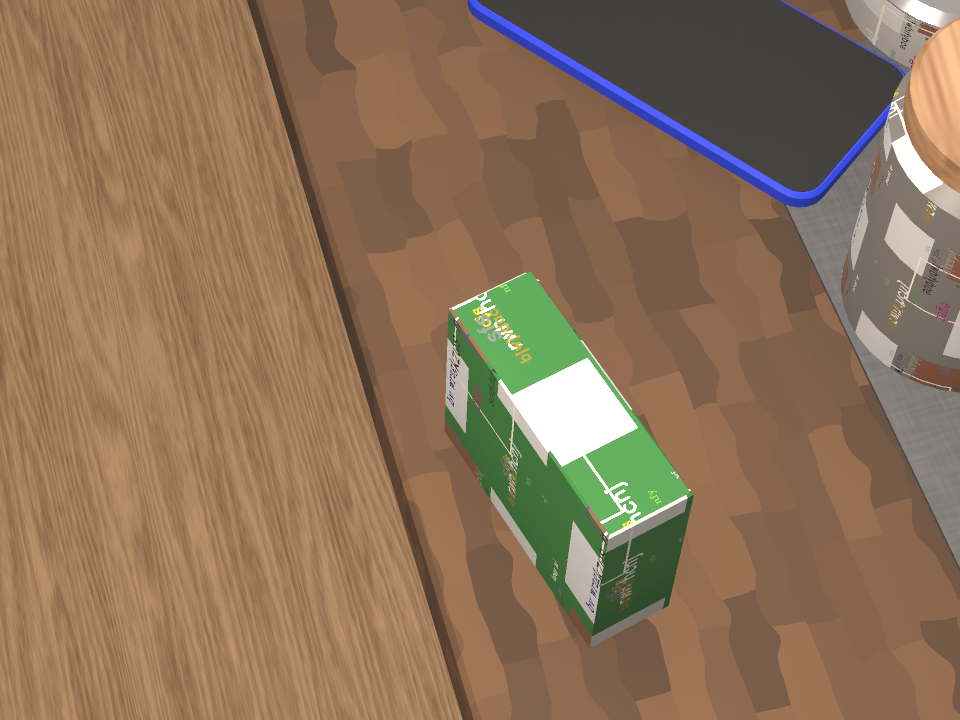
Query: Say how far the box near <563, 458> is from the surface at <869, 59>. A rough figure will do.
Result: Approximately 252 mm
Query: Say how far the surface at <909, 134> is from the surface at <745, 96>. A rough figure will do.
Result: Approximately 137 mm
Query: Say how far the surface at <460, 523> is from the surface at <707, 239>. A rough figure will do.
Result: Approximately 145 mm
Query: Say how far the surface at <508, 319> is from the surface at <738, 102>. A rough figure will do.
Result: Approximately 178 mm
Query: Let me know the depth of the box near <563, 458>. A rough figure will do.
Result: Approximately 656 mm
